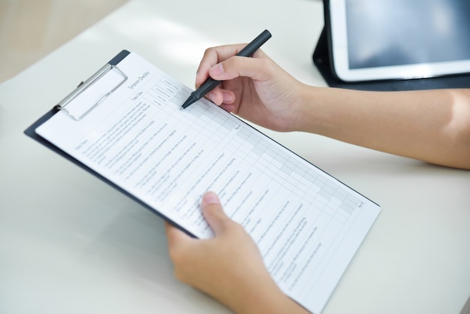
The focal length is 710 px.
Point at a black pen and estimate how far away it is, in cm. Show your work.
Pixel: (215, 83)
Endpoints: (182, 107), (269, 31)
Size in pixels = √((269 - 182)² + (107 - 31)²) = 116 px
Real size ≈ 12.0 cm
Depth = focal length · real size / size in pixels = 710 · 12.0 / 116 = 73.4 cm
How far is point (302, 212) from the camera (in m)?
0.698
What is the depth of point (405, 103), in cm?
79.1
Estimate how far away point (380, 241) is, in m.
0.719
